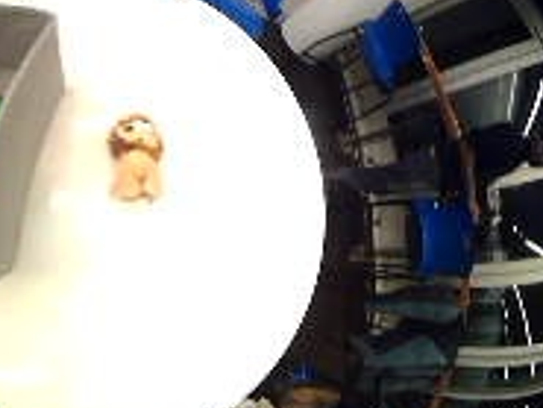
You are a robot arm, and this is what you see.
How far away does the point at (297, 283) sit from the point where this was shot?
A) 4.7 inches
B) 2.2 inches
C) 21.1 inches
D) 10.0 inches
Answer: C
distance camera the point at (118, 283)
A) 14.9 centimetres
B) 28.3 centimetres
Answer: B
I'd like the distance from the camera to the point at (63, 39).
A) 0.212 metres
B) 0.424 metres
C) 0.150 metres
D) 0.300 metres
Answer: A
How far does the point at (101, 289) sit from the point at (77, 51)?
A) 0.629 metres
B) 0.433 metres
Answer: B
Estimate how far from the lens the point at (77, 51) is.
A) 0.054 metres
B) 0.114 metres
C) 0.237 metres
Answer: C
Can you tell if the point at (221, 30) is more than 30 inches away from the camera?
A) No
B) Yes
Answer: A
